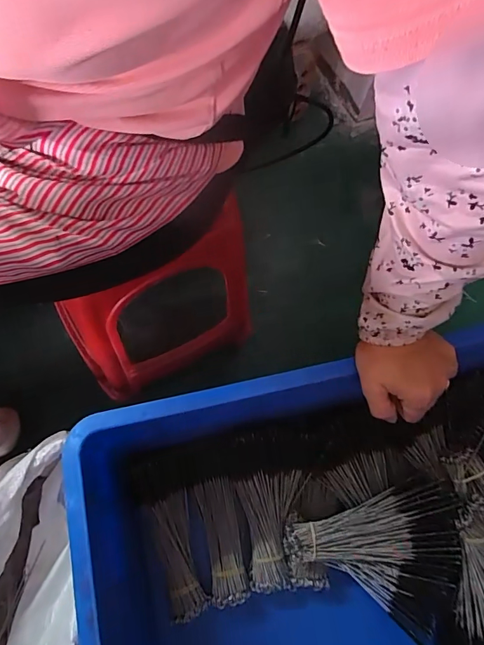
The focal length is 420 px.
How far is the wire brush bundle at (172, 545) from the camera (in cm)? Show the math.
Edge pixels: (146, 450), (199, 614)
True size ≈ 22.0 cm
Size in pixels = √((199 - 146)² + (614 - 450)²) = 172 px
Distance = focal length · true size / size in pixels = 420 · 22.0 / 172 = 53.7 cm
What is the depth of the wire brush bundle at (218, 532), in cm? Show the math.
Edge pixels: (213, 476), (235, 605)
True size ≈ 16.8 cm
Size in pixels = √((235 - 213)² + (605 - 476)²) = 131 px
Distance = focal length · true size / size in pixels = 420 · 16.8 / 131 = 53.9 cm
